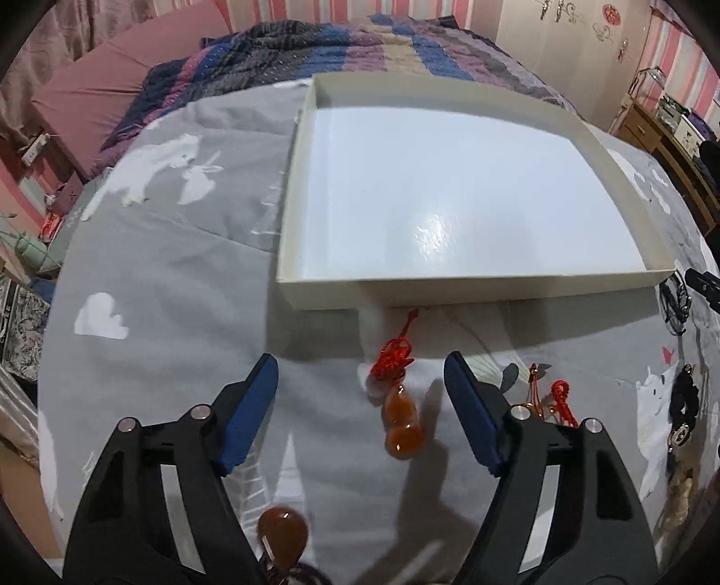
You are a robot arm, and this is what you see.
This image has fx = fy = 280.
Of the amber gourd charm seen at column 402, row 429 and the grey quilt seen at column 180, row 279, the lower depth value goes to the amber gourd charm.
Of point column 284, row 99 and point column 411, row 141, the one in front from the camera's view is point column 411, row 141.
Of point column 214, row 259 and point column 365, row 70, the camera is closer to point column 214, row 259.
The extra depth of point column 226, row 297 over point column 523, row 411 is 8.0 cm.
